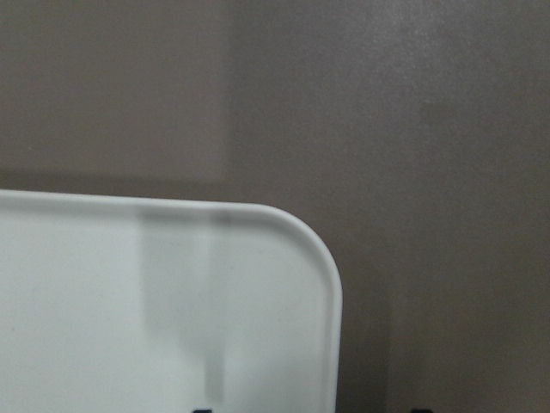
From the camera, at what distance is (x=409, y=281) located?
154 mm

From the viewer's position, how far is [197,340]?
16.8cm

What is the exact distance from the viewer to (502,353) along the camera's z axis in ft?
0.488

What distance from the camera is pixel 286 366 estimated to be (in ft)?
0.531

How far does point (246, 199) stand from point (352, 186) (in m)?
0.044

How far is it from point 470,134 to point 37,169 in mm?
185

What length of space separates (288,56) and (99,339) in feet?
0.481

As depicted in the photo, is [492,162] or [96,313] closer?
[492,162]

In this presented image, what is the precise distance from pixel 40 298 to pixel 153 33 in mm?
129

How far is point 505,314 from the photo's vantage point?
5.84 inches

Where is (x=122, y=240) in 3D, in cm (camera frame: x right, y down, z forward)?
(-6.7, 1.5, 17.3)

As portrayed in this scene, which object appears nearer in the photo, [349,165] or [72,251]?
[349,165]

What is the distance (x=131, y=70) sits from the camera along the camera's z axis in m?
0.172

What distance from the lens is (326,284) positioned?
158 mm

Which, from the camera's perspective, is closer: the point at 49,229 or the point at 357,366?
the point at 357,366

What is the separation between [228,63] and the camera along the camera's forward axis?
0.165m

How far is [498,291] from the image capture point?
149 mm

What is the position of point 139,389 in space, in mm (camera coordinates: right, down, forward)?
(-59, 80, 173)

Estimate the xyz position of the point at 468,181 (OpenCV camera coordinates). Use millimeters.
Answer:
(73, -9, 150)

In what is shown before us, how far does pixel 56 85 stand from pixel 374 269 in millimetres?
160

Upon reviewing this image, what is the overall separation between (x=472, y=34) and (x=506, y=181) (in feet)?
0.185
